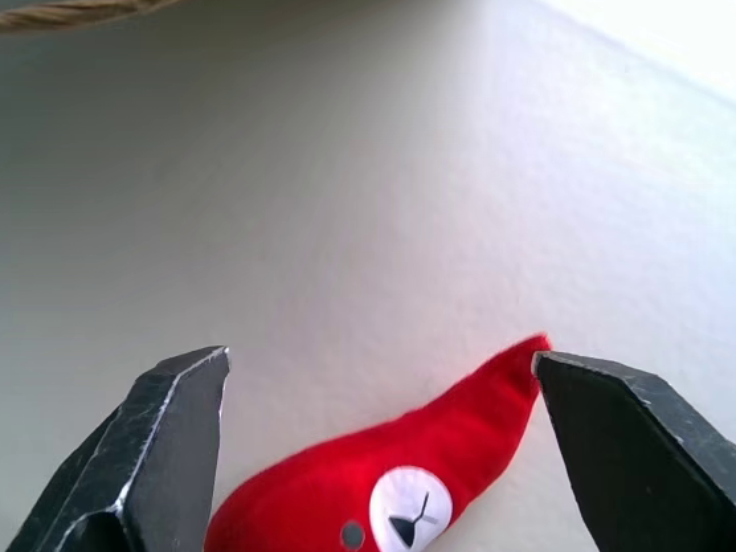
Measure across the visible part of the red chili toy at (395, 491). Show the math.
True size ~ 3.7 cm
Edge pixels: (365, 430), (424, 549)
Size in the image = sqrt((424 - 365)**2 + (549 - 430)**2) = 133 px
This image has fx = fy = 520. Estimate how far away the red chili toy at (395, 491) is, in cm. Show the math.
Depth = focal length * true size / size in the image = 520 * 3.7 / 133 = 14.5 cm
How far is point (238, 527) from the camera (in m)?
0.135
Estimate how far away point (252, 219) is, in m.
0.199
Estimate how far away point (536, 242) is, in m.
0.195
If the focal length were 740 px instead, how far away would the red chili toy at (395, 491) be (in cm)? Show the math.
Depth = focal length * true size / size in the image = 740 * 3.7 / 133 = 20.6 cm
